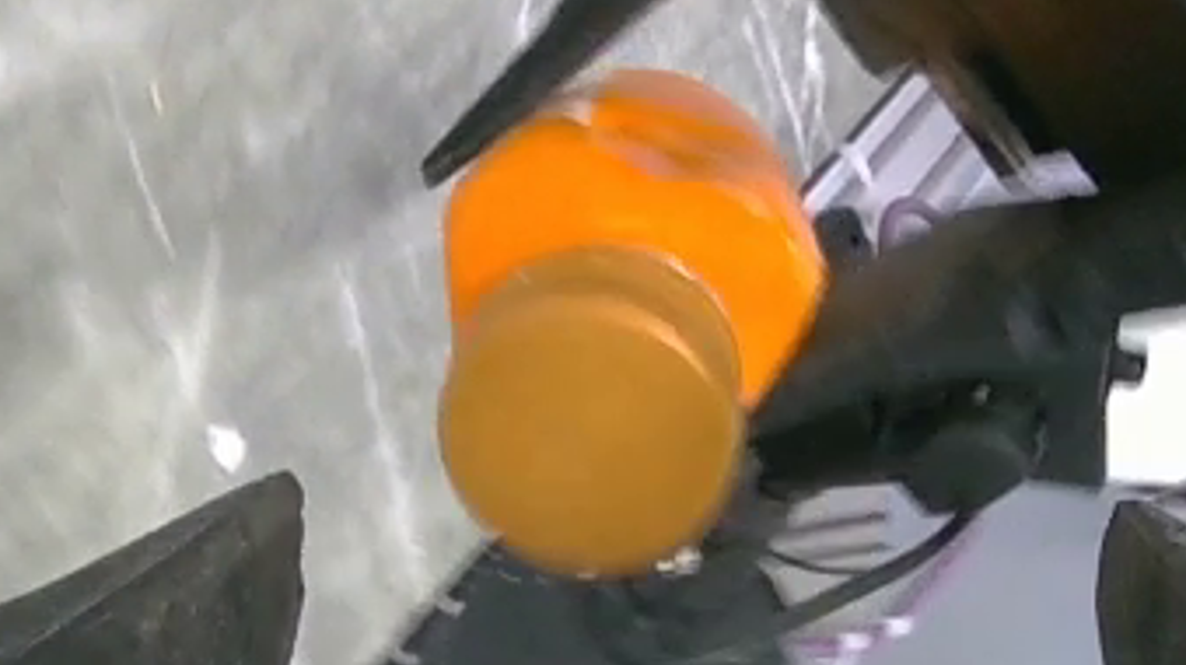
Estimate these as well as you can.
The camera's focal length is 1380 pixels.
**Assess: is the small orange bottle cap near (593, 411) too wide for a finger spread of 6 centimeters? Yes or no?**
No

**Measured from the squat orange bottle near (631, 243), is the small orange bottle cap near (593, 411) up or down in the camera frame?**
Down

